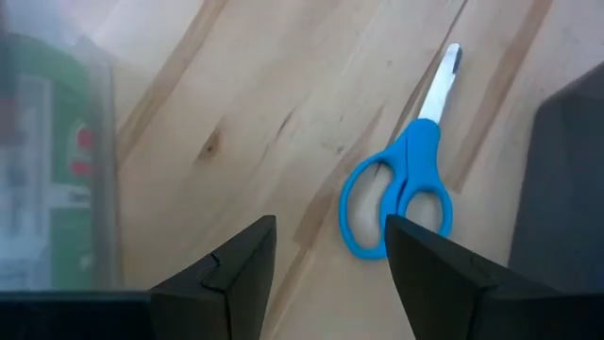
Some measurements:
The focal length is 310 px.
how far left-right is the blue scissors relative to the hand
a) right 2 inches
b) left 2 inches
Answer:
a
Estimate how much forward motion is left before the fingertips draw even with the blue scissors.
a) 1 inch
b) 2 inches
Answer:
b
